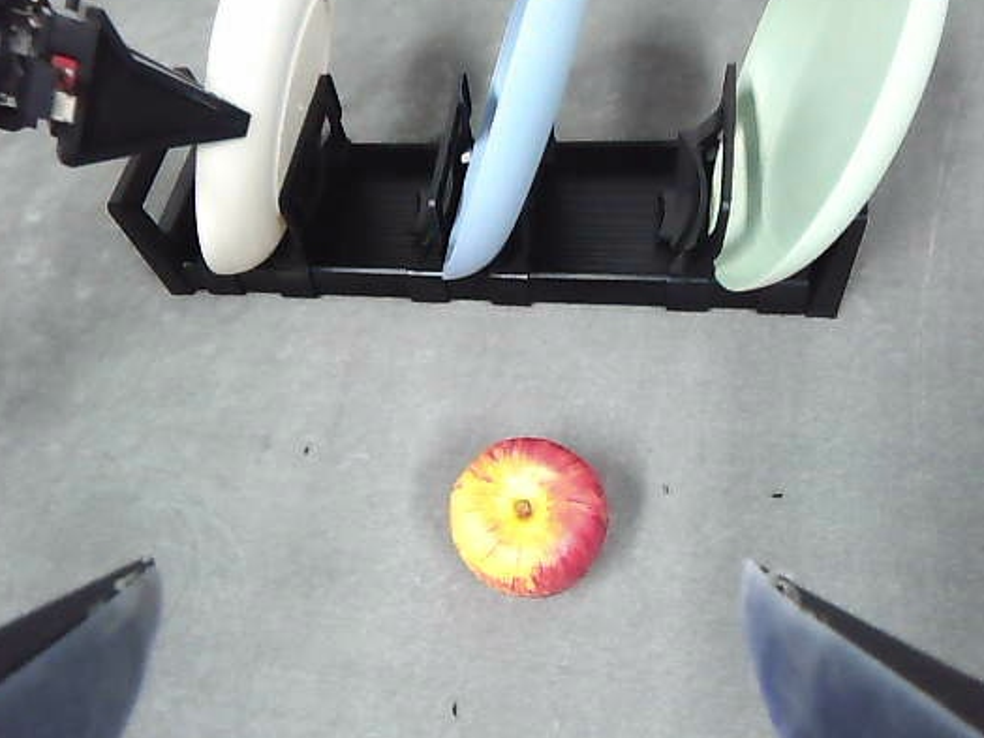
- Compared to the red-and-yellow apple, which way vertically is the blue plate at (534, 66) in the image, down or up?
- Up
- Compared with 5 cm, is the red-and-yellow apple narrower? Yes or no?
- No
